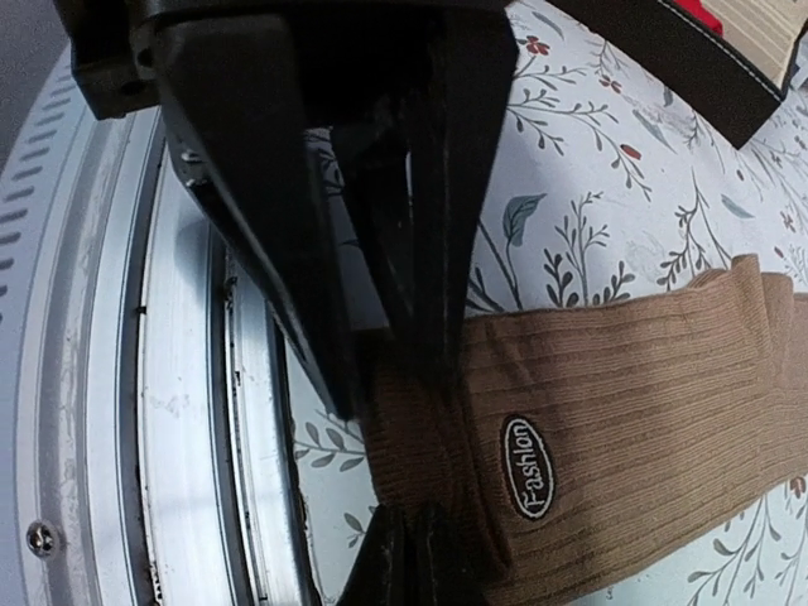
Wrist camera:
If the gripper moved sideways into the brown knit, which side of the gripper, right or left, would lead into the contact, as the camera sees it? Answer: right
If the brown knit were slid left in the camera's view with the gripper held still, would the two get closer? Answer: yes
